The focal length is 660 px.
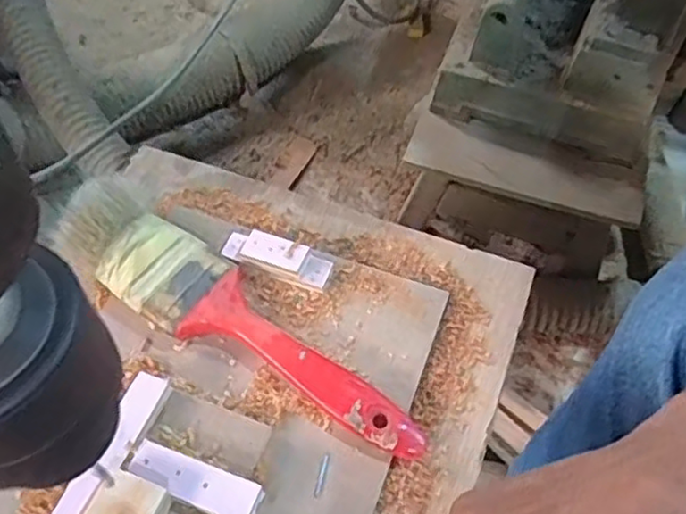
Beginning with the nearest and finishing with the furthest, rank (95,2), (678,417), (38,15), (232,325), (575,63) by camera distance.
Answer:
(678,417), (232,325), (575,63), (38,15), (95,2)

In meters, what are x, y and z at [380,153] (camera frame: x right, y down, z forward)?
(0.060, -0.168, 1.072)

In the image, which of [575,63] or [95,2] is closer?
[575,63]

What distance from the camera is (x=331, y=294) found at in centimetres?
34.7

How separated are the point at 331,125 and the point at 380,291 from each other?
2.632ft

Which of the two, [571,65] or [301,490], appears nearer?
[301,490]

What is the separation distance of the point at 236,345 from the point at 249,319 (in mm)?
16

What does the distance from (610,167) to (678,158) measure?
423 millimetres

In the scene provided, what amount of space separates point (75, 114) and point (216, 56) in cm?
26.2

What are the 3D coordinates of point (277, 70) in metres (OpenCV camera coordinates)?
(-0.111, -0.315, 1.123)

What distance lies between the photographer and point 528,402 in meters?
0.811

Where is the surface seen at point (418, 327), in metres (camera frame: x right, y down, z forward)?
(0.038, 0.036, 0.338)

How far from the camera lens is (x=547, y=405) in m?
0.821

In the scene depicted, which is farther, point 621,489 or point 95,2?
point 95,2

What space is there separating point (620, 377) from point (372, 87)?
866 mm

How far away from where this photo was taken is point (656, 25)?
0.659 metres

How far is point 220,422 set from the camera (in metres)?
0.299

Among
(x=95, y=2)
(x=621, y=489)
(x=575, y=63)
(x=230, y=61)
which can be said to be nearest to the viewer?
(x=621, y=489)

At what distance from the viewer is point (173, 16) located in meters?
1.299

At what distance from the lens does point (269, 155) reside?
3.492ft

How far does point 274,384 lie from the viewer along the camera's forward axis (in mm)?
317

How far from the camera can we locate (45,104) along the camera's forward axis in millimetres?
922
